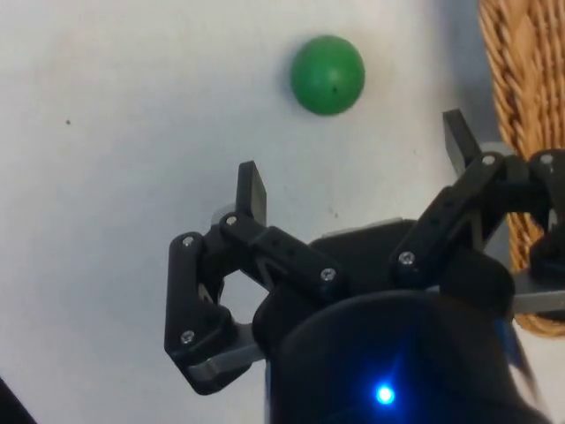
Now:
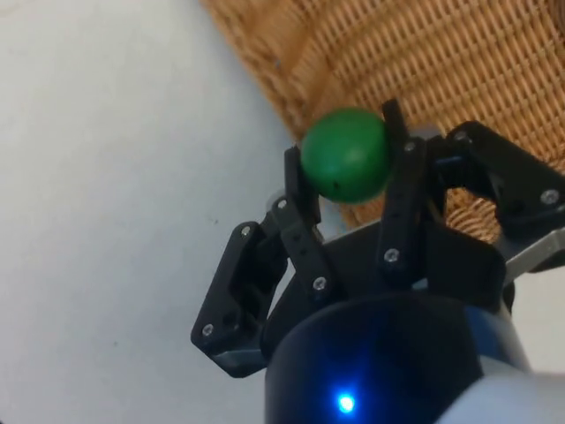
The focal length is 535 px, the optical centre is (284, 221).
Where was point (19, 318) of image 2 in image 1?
[75, 272]
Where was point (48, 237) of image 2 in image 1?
[149, 193]
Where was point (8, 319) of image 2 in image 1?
[60, 271]
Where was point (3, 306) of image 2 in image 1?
[60, 257]
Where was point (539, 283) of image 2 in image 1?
out of view
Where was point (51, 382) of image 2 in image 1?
[80, 345]
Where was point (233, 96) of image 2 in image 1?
[417, 91]
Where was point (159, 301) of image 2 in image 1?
[239, 282]
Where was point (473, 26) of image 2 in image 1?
out of view
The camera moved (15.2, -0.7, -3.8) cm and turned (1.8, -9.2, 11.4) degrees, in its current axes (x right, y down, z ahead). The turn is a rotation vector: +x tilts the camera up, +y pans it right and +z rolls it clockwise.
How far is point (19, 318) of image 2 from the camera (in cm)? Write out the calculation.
Match in image 1: (75, 272)
Lens distortion: small
Without the rotation = (75, 272) rotated by (-1.8, 9.2, -11.4) degrees = (183, 317)
Parallax in x = 183 − 19 = 164 px
Pixels from centre = 183 − 284 = -101 px
Depth = (focal length × move right − pixels from centre × move ahead) / parallax = (535 × 15.2 − (-101) × (-3.8)) / 164 = (8132 − 383.8) / 164 = 7748.2 / 164 = 47.2 cm
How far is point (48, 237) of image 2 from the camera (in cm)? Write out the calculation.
Match in image 1: (149, 193)
Lens distortion: small
Without the rotation = (149, 193) rotated by (-1.8, 9.2, -11.4) degrees = (236, 228)
Parallax in x = 236 − 48 = 188 px
Pixels from centre = 236 − 284 = -48 px
Depth = (focal length × move right − pixels from centre × move ahead) / parallax = (535 × 15.2 − (-48) × (-3.8)) / 188 = (8132 − 182.4) / 188 = 7949.6 / 188 = 42.3 cm
